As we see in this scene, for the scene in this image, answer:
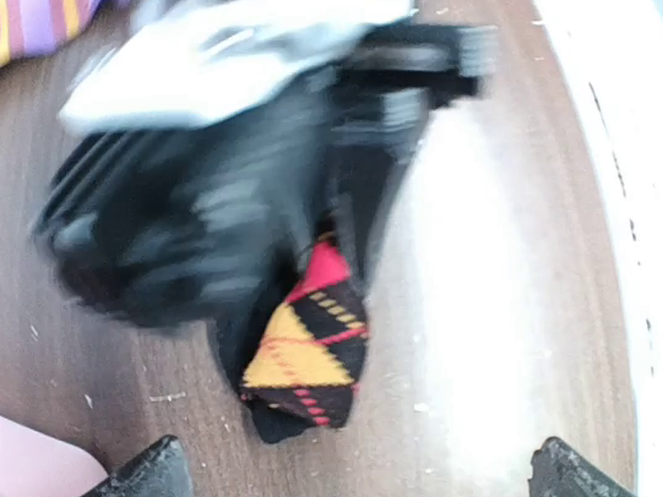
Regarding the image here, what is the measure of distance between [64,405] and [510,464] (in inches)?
8.92

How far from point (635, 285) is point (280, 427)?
20.3 centimetres

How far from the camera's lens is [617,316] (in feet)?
0.612

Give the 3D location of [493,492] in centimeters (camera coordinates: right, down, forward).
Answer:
(7.9, 12.1, 16.9)

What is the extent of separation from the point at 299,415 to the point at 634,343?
0.186 m

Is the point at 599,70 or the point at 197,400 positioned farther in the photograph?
the point at 599,70

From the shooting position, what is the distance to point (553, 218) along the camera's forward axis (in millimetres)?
196

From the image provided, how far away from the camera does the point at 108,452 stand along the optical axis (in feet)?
0.550

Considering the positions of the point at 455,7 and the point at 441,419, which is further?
the point at 455,7

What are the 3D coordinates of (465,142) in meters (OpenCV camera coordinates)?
(0.069, -0.055, 0.202)

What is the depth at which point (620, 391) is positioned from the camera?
0.179 m

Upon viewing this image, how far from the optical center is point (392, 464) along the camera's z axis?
0.171 meters

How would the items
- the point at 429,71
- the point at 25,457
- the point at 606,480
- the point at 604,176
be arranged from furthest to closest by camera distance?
the point at 604,176 → the point at 25,457 → the point at 429,71 → the point at 606,480

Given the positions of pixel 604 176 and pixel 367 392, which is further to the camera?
pixel 604 176

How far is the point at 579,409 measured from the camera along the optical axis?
0.581 ft

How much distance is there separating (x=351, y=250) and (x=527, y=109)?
0.481 ft

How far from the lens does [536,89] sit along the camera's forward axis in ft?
0.691

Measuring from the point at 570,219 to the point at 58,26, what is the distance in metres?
0.334

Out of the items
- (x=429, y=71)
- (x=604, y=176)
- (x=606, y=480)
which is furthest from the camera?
(x=604, y=176)

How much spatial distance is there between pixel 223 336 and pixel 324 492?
0.086m

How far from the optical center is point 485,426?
175 millimetres

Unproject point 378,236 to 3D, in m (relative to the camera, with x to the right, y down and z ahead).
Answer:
(0.016, -0.004, 0.137)

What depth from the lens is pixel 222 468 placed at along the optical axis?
169 mm
